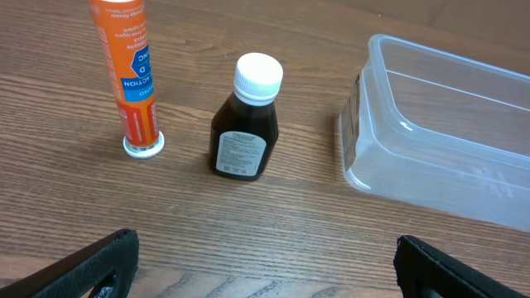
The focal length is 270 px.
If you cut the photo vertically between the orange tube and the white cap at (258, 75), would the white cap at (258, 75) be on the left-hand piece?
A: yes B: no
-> B
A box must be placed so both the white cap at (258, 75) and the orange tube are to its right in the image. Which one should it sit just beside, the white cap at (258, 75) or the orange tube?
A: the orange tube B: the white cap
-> A
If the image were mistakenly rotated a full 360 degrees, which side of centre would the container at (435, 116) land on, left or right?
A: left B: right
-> B
